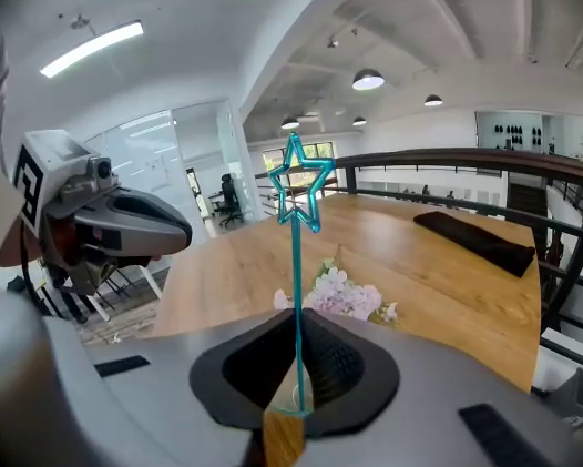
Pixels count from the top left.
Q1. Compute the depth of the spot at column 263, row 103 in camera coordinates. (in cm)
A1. Roughly 414.3 cm.

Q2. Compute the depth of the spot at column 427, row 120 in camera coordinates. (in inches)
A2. Roughly 151.4 in.

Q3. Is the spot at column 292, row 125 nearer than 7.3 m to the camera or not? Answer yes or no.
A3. Yes.

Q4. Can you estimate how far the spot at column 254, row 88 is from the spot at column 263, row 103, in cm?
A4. Roughly 323.3 cm.

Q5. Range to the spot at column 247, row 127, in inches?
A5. Roughly 178.3 in.

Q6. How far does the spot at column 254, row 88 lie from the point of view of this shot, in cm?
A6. Roughly 164.5 cm.

